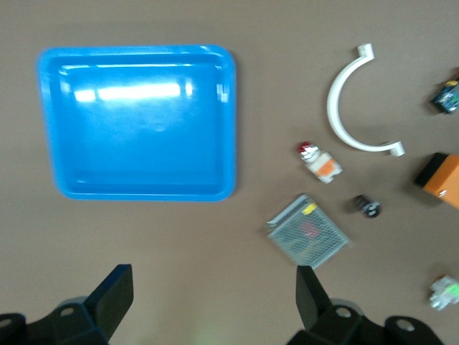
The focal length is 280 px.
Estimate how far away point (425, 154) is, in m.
0.504
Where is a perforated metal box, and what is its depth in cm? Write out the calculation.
Position in the image: (305, 233)
Opposite edges: (283, 211), (327, 258)
Span in the image = sqrt((327 - 283)**2 + (258 - 211)**2) = 64 px
Physical span ~ 12.0 cm
Depth = focal length * physical span / span in the image = 280 * 12.0 / 64 = 52.5 cm
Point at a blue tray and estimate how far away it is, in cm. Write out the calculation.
Position in the image: (140, 118)
Opposite edges: (45, 123), (234, 123)
Span in the image = 234 - 45 = 189 px
Physical span ~ 33.7 cm
Depth = focal length * physical span / span in the image = 280 * 33.7 / 189 = 49.9 cm
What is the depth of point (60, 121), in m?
0.499
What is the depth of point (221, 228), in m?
0.554
